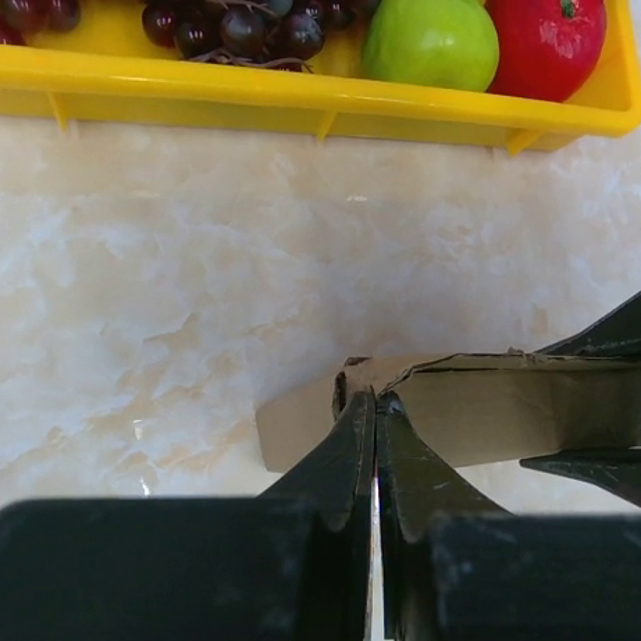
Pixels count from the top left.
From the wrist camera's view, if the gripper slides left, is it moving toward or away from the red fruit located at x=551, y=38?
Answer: away from
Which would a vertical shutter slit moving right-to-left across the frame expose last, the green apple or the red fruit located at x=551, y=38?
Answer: the green apple
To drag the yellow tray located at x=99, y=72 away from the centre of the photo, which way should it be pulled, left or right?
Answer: left
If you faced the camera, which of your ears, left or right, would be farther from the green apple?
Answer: right
